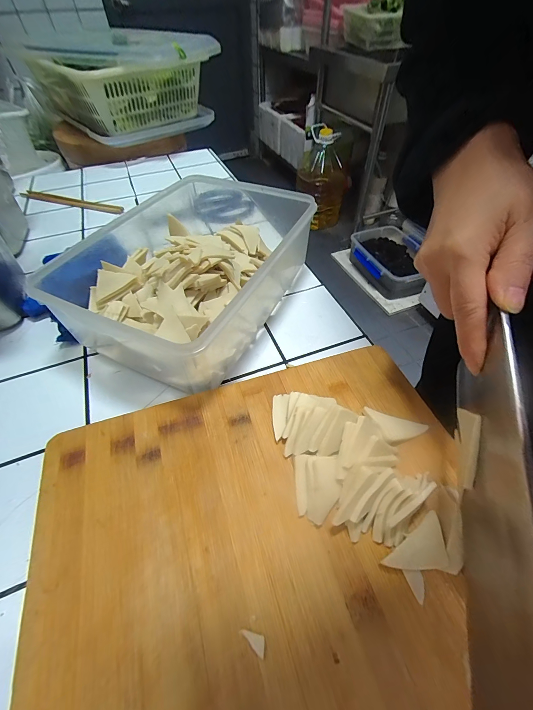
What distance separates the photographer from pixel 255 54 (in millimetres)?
2092

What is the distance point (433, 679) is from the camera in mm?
160

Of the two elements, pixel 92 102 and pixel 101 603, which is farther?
pixel 92 102

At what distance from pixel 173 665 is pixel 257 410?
0.536ft

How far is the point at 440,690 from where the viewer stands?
158mm

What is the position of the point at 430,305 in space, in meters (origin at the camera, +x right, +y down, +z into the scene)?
(0.716, -0.215, 1.312)

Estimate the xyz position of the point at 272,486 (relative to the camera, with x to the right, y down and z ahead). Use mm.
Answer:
(4, 99, 225)

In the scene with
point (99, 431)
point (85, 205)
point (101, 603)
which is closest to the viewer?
point (101, 603)

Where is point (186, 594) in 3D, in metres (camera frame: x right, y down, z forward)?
(-0.050, 0.148, 0.186)

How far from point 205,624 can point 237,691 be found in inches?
1.33

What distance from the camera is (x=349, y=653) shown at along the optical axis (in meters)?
0.169

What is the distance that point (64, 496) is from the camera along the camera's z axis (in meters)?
0.221

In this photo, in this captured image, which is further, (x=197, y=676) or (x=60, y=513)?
(x=60, y=513)

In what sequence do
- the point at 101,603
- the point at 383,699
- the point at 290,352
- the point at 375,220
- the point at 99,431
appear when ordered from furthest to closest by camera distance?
1. the point at 375,220
2. the point at 290,352
3. the point at 99,431
4. the point at 101,603
5. the point at 383,699

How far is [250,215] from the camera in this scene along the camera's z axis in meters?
0.526

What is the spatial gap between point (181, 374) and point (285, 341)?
0.415ft

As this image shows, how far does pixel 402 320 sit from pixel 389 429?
4.173ft

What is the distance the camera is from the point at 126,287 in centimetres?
34.8

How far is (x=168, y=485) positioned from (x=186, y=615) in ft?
0.256

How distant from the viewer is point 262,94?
2.234 m

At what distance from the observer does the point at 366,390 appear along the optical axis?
27.5 cm

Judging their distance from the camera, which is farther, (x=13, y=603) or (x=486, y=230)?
(x=13, y=603)

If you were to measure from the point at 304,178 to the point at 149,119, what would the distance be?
3.770ft
